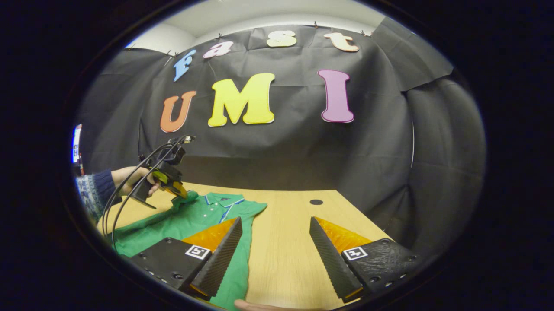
Prompt: How far from point 256,97 is point 258,200 in millimetres? Use a full sentence.
Response: Point 256,97 lies at a distance from point 258,200 of about 538 millimeters.

Prompt: Can you tell how far point 271,146 is from the camera in millimetres? Use a full sentence.
Response: The depth at point 271,146 is 608 millimeters.

Prompt: From point 168,137, how far is point 394,182 in millimetres? Tell me briefly.
Response: Straight-line distance, point 168,137 to point 394,182: 1321 millimeters.

Prompt: Tell me if point 267,184 is beyond 300 millimeters from the camera.
Response: yes

Prompt: Tell me if point 311,79 is nearer to the camera than 1000 millimeters.
Response: yes

Prompt: please estimate depth for point 258,200
Answer in millimetres. Use a full sentence.
Response: From the viewpoint of this photo, point 258,200 is 546 millimeters away.

Prompt: Where along the depth axis is point 256,97, counting from the camera in millimetres? Use a full sentence.
Response: Seen from the camera, point 256,97 lies at a depth of 602 millimeters.

